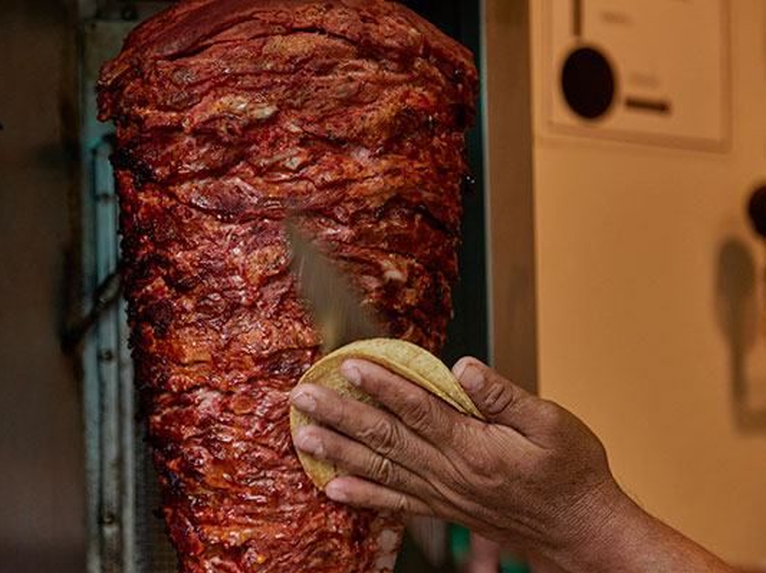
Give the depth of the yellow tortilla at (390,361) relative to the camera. 79.0 cm.
